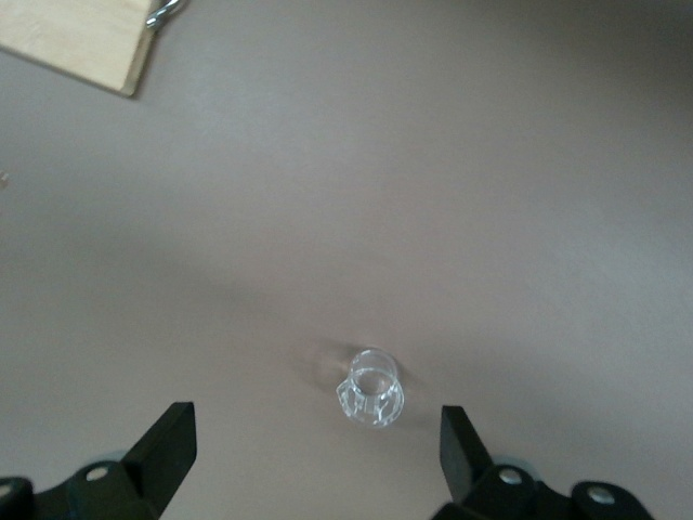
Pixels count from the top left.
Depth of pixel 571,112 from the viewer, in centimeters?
34.4
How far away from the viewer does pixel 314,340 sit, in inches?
14.9
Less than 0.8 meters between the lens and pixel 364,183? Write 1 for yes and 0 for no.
1
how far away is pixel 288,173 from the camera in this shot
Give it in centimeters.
36.9
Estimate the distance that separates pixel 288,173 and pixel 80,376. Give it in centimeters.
28.3
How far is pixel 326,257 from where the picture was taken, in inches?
14.6
